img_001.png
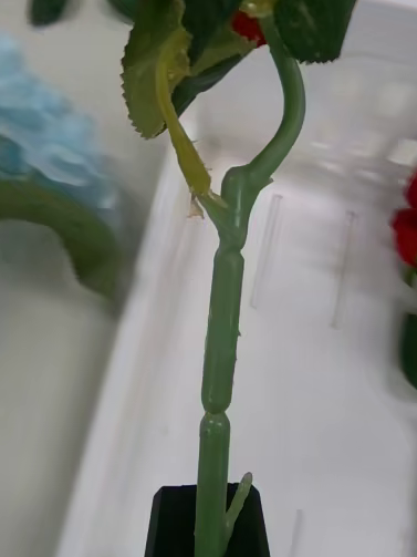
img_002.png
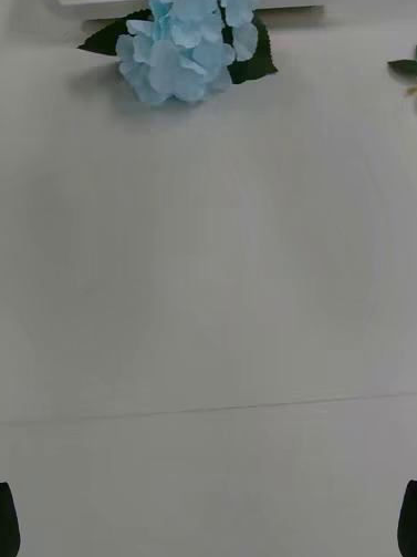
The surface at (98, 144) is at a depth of 449mm.
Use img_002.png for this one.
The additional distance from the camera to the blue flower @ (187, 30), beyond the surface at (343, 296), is 54mm.
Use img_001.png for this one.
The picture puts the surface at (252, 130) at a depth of 274mm.
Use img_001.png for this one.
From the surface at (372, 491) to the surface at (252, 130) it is 224mm.
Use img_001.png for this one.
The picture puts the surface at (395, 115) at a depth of 231mm.
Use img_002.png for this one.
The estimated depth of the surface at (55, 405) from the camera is 327mm.
